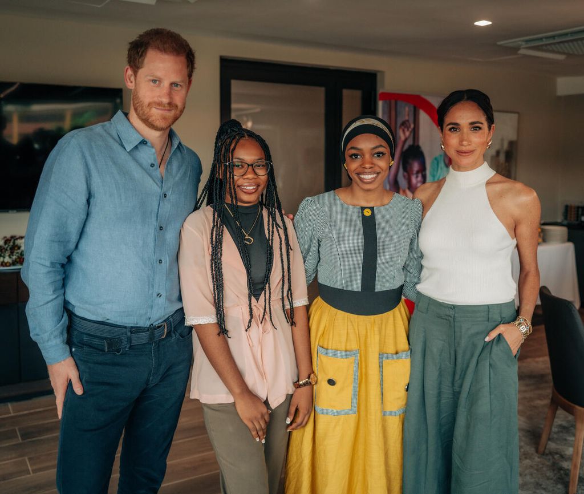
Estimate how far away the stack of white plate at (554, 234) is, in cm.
516.4
